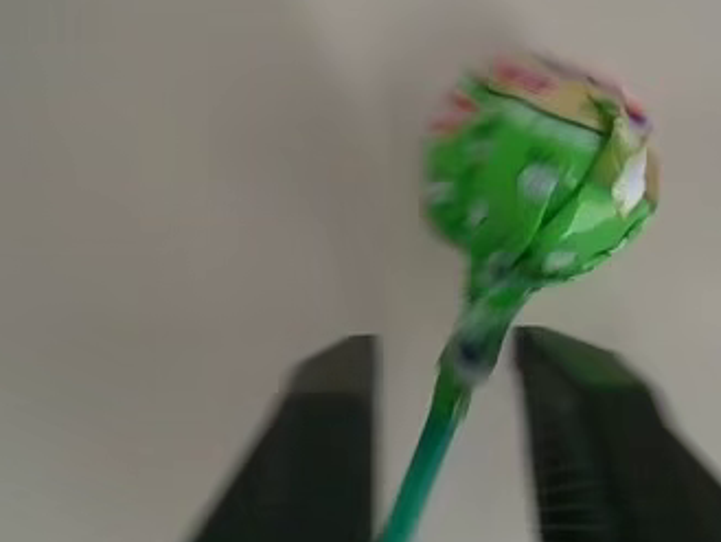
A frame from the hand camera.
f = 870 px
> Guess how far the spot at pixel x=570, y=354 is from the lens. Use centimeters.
8.7 centimeters
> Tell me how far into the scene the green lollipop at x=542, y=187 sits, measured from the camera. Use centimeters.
9.0 centimeters
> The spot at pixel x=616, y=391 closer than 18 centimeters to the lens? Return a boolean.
true
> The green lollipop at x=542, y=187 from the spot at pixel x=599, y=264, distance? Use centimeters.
1.5 centimeters
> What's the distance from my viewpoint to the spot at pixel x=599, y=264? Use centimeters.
10.0 centimeters
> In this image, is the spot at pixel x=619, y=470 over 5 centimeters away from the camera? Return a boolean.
true
